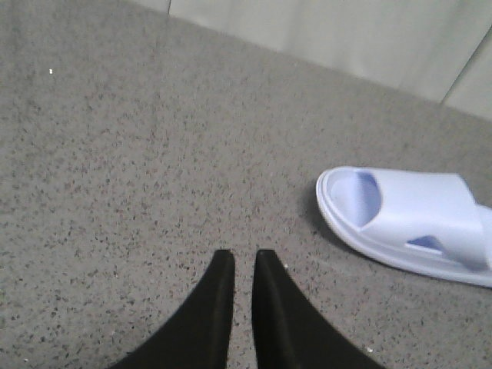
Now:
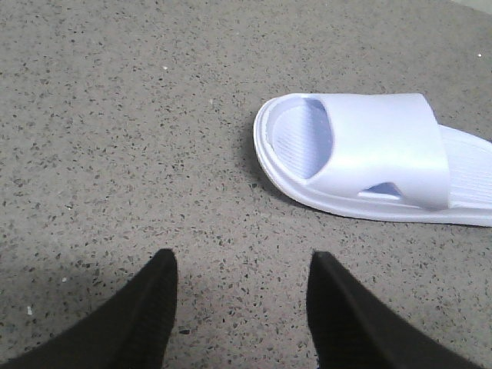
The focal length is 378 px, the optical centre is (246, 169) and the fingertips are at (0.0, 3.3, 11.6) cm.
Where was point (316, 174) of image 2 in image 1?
[368, 223]
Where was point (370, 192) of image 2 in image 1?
[416, 245]
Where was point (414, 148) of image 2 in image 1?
[452, 212]
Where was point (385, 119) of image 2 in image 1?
[426, 189]
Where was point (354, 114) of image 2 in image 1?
[399, 183]
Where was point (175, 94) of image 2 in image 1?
[254, 163]
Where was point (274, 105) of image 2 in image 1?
[332, 172]
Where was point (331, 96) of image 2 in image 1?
[379, 170]
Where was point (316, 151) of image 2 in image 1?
[366, 209]
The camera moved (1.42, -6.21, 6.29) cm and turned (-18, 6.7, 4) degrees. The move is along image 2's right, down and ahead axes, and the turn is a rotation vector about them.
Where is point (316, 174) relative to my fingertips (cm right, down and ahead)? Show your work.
In image 1: (368, 223)
Lens distortion: small
Without the rotation = (368, 223) rotated by (18, -6.7, -4) degrees = (320, 96)
Disparity in y = 96 − 174 = -78 px
Pixels from centre = 96 − 169 = -73 px
Depth = (focal length × move down − pixels from centre × move ahead) / disparity = (378 × (-6.21) − (-73) × 6.29) / (-78) = (-2347.38 − (-459.17)) / (-78) = -1888.21 / (-78) = 24.2 cm
Right of the camera = (x − centre x) × depth / focal length = (316 − 246) × 24.2 / 378 = 4.5 cm
Down from the camera = (y − centre y) × depth / focal length = (174 − 169) × 24.2 / 378 = 0.3 cm
From the fingertips = (right, down, depth) − fingertips = (4.5, 0.3, 24.2) − (0.0, 3.3, 11.6) = (4.5, -3.0, 12.6) cm
Would the fingertips close on that exact spot? no
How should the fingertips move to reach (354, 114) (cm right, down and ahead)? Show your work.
In image 1: (399, 183)
Lens distortion: small
Without the rotation = (399, 183) rotated by (18, -6.7, -4) degrees = (351, 54)
Disparity in y = 54 − 114 = -60 px
Pixels from centre = 54 − 169 = -115 px
Depth = (focal length × move down − pixels from centre × move ahead) / disparity = (378 × (-6.21) − (-115) × 6.29) / (-60) = (-2347.38 − (-723.35)) / (-60) = -1624.03 / (-60) = 27.1 cm
Right of the camera = (x − centre x) × depth / focal length = (354 − 246) × 27.1 / 378 = 7.7 cm
Down from the camera = (y − centre y) × depth / focal length = (114 − 169) × 27.1 / 378 = -3.9 cm
From the fingertips = (right, down, depth) − fingertips = (7.7, -3.9, 27.1) − (0.0, 3.3, 11.6) = (7.7, -7.2, 15.5) cm
Would the fingertips close on that exact spot? no
